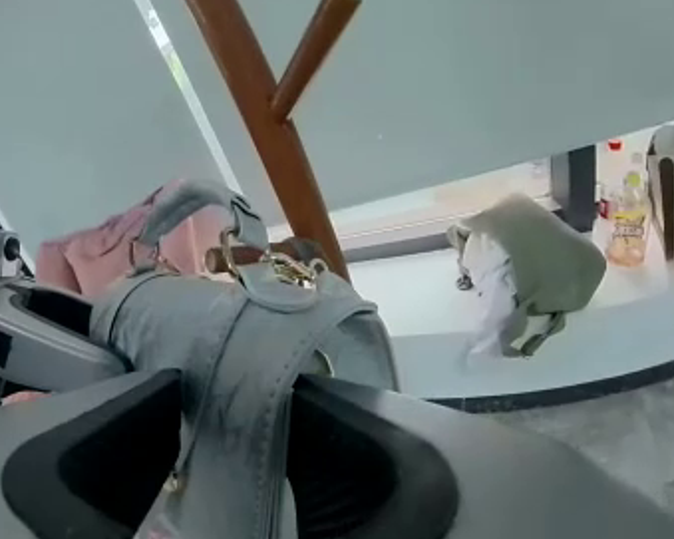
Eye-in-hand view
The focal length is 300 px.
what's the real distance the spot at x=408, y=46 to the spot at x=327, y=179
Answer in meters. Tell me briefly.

Approximately 0.339 m.

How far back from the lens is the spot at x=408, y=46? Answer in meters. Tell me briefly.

Estimated at 0.521 m.

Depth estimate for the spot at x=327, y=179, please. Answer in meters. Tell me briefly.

Looks like 0.712 m.

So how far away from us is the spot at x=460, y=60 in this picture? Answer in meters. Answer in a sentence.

It's 0.526 m away.

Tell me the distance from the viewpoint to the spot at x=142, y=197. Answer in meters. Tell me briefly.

0.825 m, roughly.

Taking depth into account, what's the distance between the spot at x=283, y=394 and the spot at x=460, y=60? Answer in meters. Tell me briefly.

0.670 m or so.

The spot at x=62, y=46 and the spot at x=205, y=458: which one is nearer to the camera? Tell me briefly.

Should be the spot at x=205, y=458.

